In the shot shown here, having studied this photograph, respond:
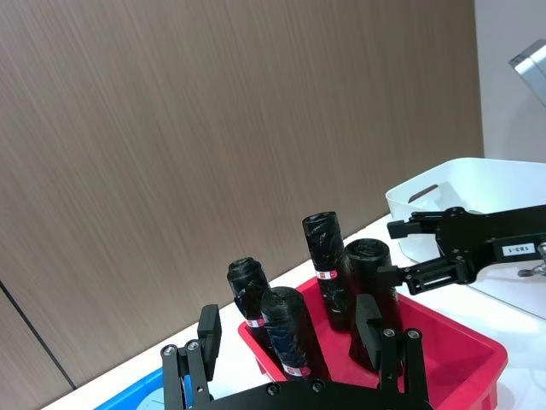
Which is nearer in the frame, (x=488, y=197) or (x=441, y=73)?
(x=488, y=197)

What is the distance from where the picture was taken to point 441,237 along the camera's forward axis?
0.295 metres

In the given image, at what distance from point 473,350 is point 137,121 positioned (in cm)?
49.4

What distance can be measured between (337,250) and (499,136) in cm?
63.9

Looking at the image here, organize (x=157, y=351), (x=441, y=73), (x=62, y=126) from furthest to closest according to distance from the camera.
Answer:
(x=441, y=73)
(x=157, y=351)
(x=62, y=126)

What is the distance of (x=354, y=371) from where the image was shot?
1.308 feet

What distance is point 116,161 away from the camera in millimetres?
481

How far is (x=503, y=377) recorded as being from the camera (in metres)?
0.347

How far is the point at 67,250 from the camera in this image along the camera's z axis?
1.549 feet

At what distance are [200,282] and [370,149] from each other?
42.2cm

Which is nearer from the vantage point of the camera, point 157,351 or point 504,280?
point 504,280

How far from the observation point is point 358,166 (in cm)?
68.5

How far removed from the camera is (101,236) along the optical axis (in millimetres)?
489

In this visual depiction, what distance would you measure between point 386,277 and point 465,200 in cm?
41.7

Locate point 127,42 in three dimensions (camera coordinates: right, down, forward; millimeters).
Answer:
(-203, -218, 460)

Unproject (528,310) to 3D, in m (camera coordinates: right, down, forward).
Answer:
(0.310, 0.134, 0.406)

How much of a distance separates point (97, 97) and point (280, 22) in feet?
1.013

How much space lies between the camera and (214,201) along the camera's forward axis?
559 mm

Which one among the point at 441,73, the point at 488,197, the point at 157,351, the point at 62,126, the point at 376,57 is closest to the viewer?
the point at 62,126

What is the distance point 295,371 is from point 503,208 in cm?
48.5

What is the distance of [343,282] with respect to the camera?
0.436 metres

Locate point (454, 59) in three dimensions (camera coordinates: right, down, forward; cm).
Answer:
(40.1, -31.4, 74.2)

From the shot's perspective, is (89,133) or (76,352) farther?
(76,352)
